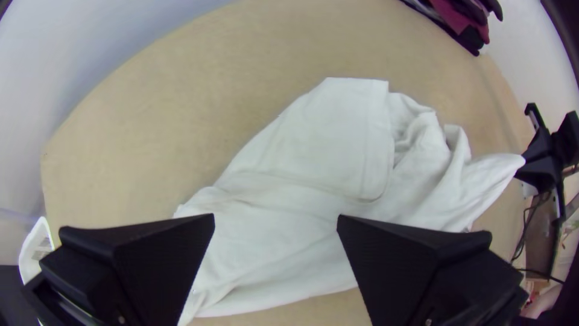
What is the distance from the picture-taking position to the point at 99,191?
219 mm

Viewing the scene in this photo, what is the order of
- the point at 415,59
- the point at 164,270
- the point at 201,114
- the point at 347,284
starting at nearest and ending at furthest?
the point at 164,270, the point at 347,284, the point at 201,114, the point at 415,59

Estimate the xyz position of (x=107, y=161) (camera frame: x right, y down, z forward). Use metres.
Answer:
(-0.243, -0.008, 0.229)

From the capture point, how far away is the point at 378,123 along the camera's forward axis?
19.9cm

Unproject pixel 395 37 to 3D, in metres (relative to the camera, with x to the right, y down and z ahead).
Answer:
(0.221, -0.236, 0.278)

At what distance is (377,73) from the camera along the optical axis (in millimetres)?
256

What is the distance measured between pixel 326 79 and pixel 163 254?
237 millimetres

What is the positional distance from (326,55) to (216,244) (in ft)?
0.901

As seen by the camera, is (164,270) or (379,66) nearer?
(164,270)

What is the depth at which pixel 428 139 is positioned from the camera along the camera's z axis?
0.166 m

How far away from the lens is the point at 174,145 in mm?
232

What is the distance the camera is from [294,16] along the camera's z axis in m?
0.282

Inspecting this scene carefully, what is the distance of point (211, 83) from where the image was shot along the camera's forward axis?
0.823 ft

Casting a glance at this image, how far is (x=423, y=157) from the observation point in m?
0.162

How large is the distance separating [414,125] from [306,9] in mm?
270

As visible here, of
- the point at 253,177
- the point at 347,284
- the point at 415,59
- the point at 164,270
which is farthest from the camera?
the point at 415,59

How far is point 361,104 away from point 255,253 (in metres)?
0.187

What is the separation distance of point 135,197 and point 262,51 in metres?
0.259

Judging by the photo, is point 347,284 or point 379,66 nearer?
point 347,284

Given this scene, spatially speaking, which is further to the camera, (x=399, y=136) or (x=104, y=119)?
(x=104, y=119)

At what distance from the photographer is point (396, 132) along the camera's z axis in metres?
0.207

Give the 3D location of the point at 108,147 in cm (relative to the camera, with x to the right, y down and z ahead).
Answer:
(-24.4, -2.8, 23.3)

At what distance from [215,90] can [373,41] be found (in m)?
0.264
